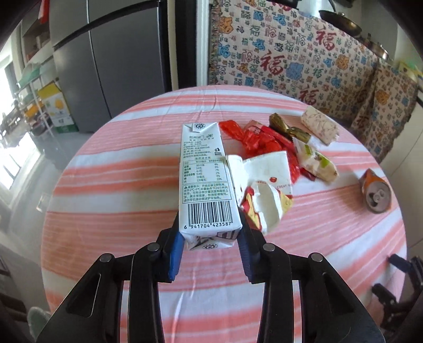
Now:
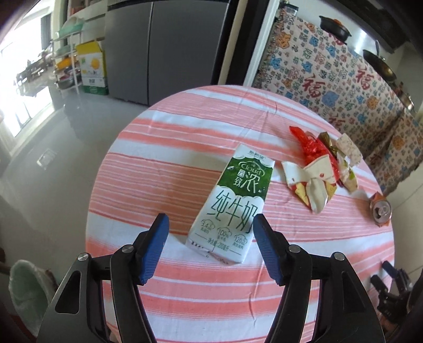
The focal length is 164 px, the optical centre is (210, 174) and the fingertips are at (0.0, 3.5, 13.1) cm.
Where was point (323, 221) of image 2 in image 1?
[283, 243]
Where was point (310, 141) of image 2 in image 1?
[249, 134]
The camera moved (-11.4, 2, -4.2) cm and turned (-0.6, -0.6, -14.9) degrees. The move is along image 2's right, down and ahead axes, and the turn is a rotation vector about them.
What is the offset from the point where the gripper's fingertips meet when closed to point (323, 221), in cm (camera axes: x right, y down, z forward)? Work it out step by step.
Same point in image 1: (283, 243)
Lens distortion: too large to triangulate
Estimated depth ≈ 19.1 cm
Right of the camera ≈ 16.8 cm
Down from the camera ≈ 7.0 cm
Offset = (right, down, depth) - fingertips = (16.8, 7.0, 19.1) - (0.0, 3.5, 13.1) = (16.8, 3.5, 6.0) cm
Would the fingertips close on that exact spot? no
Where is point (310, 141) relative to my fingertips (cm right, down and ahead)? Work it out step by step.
Same point in image 1: (249, 134)
Lens distortion: too large to triangulate
Estimated depth ≈ 24.5 cm
Right of the camera ≈ 17.6 cm
Down from the camera ≈ -5.8 cm
Offset = (right, down, depth) - fingertips = (17.6, -5.8, 24.5) - (0.0, 3.5, 13.1) = (17.6, -9.3, 11.4) cm
Would the fingertips close on that exact spot? no
